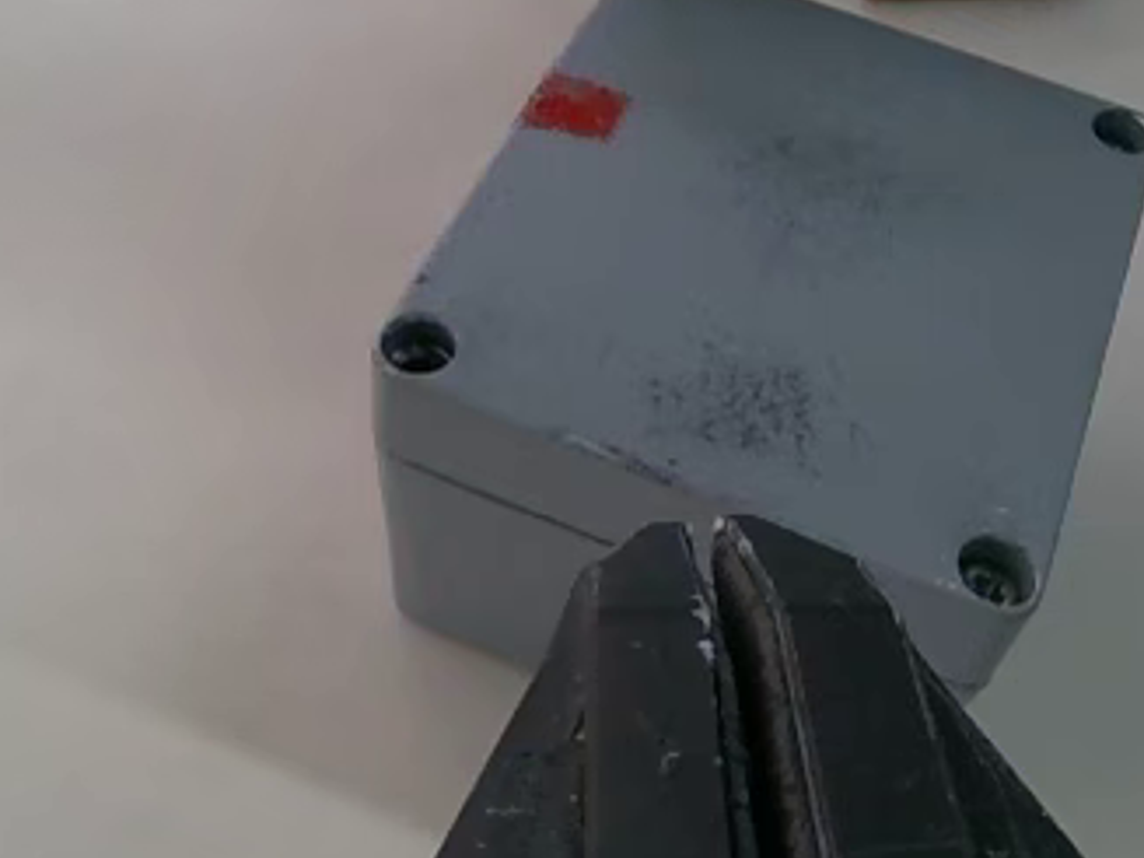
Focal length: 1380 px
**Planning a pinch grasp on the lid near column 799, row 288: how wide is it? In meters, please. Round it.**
approx. 0.06 meters

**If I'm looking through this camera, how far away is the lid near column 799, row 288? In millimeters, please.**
approx. 138 millimeters

